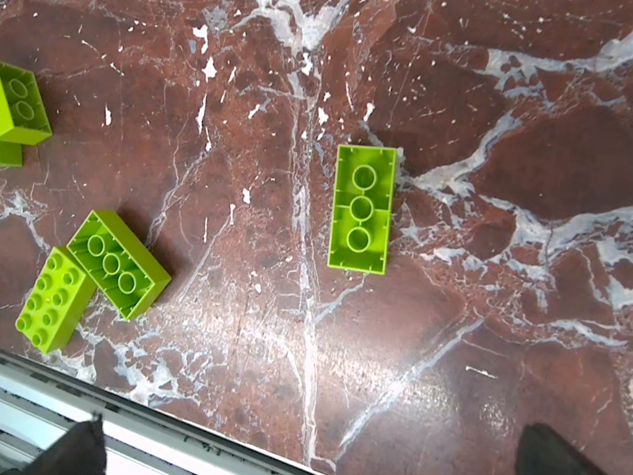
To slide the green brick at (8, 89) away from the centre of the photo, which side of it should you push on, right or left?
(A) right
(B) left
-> A
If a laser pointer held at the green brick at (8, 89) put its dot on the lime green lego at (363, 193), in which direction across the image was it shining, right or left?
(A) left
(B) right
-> B
